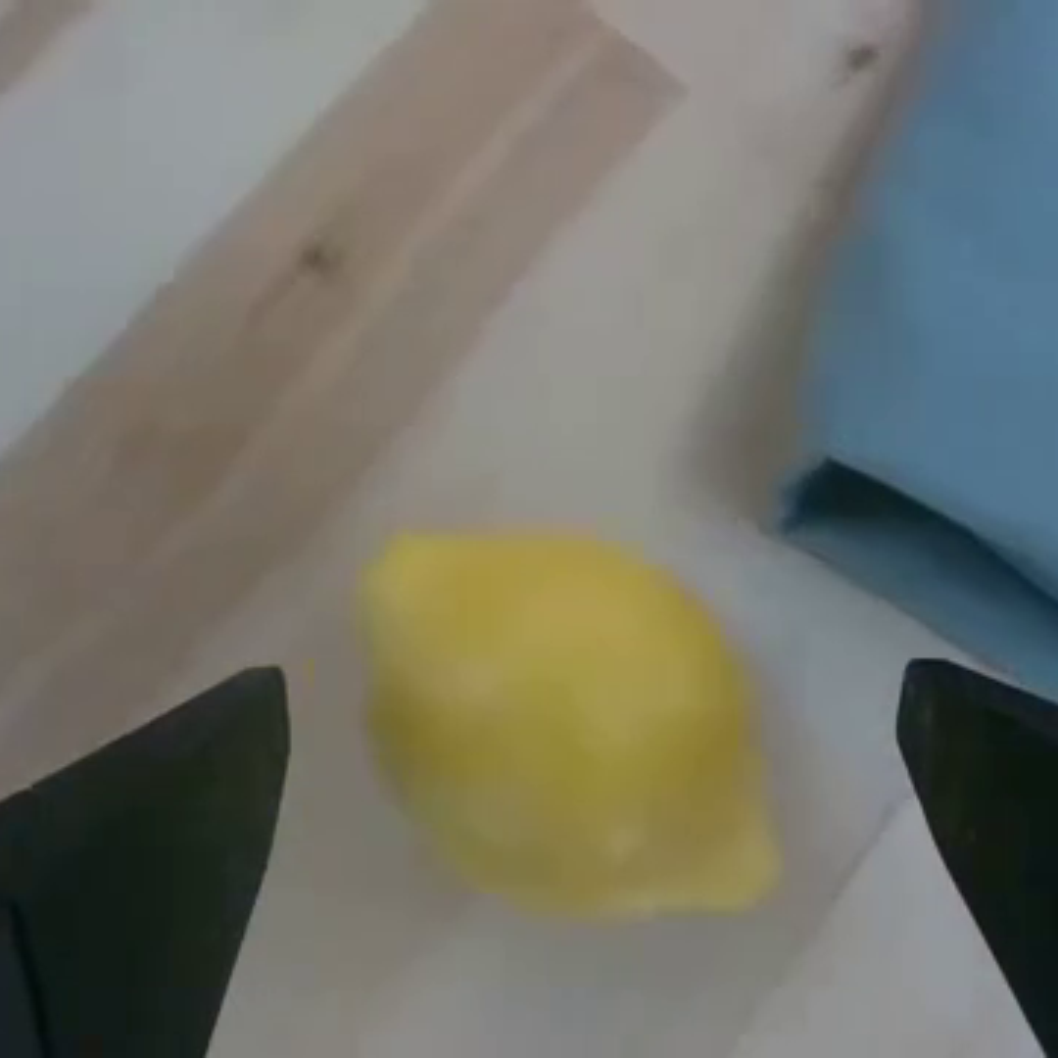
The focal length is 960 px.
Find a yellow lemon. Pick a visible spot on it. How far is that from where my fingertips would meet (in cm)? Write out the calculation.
Where the fingertips would meet: pixel (598, 696), depth ≈ 10.9 cm
Yellow lemon: pixel (571, 721), depth ≈ 12.0 cm
Forward = object depth − fingertip depth = 12.0 − 10.9 = 1.1 cm
Right of the fingertips ≈ -0.2 cm
Down from the fingertips ≈ 0.5 cm
Distance = √(forward² + right² + down²) = √(1.1² + (-0.2)² + 0.5²) = 1.2 cm
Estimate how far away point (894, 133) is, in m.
0.140
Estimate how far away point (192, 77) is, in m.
0.140
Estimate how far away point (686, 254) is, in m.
0.148
